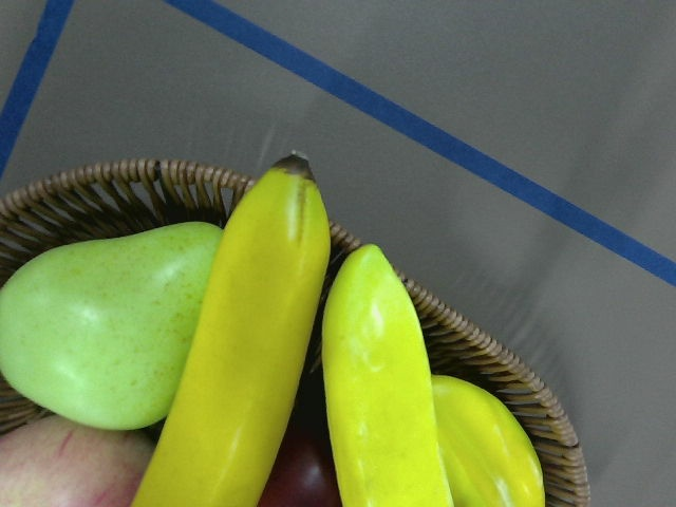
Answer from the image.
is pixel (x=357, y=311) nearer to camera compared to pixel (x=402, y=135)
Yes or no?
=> yes
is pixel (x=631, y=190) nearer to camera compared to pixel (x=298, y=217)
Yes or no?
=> no
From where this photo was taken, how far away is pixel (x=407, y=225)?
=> I'd estimate 231 mm.
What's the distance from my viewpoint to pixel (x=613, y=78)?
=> Approximately 221 mm.
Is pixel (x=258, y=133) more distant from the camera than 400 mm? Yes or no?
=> no
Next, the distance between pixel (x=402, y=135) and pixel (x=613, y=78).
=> It's about 99 mm.
